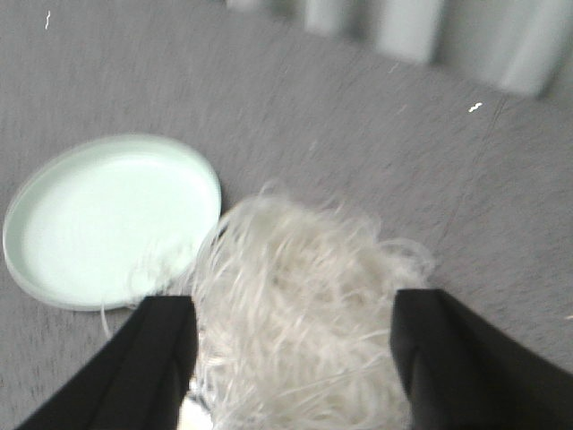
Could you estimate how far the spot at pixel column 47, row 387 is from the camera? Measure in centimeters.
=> 32.7 centimetres
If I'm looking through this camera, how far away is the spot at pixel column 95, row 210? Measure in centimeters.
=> 41.5 centimetres
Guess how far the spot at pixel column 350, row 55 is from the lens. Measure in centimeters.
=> 56.4 centimetres
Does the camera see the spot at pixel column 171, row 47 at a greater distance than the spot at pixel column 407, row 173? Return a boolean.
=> true
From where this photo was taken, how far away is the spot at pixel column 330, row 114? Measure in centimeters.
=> 49.9 centimetres
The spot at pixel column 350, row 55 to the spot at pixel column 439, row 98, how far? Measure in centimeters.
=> 12.5 centimetres
